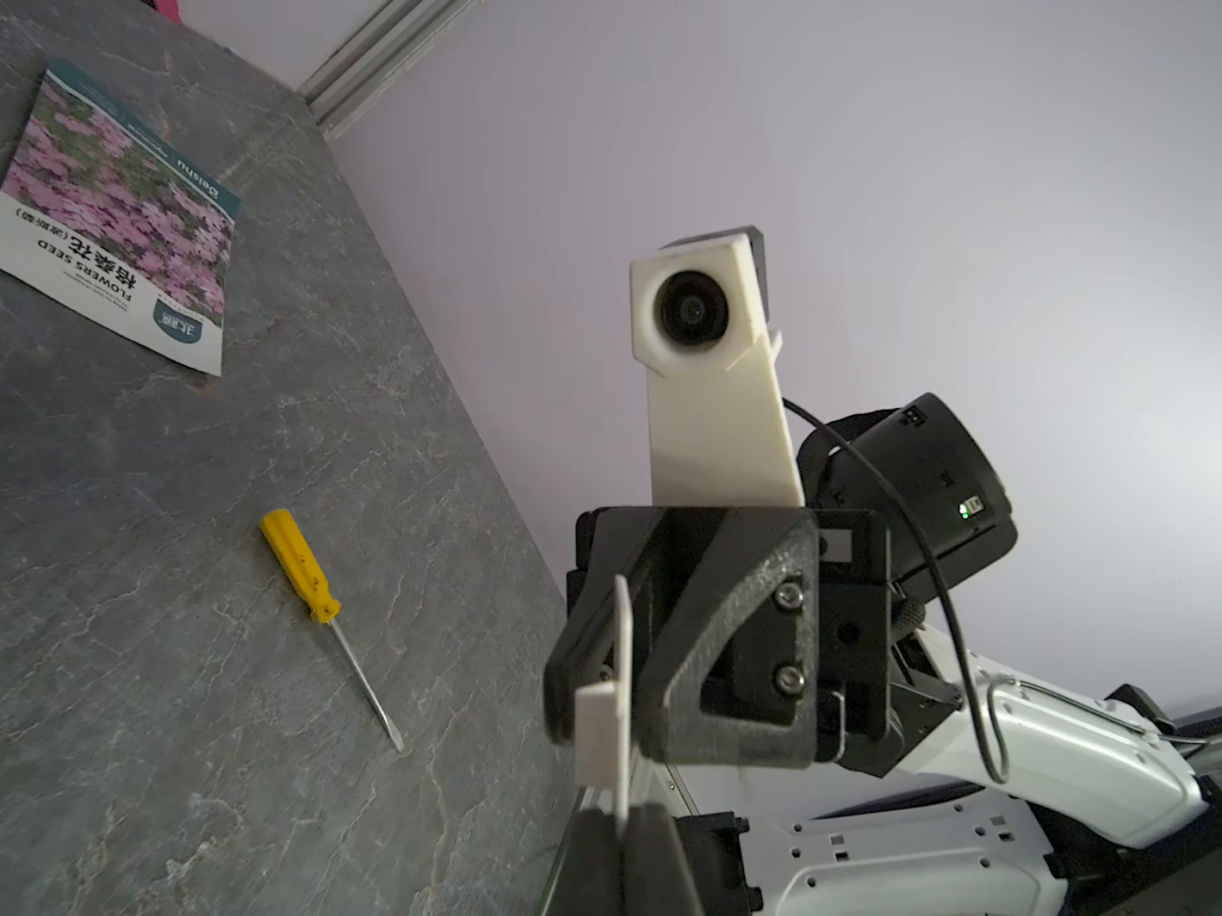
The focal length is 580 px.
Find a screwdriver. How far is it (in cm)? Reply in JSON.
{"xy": [281, 529], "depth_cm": 33.7}
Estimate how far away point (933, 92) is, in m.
0.545
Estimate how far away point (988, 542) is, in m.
0.214
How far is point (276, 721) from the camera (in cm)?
30.6
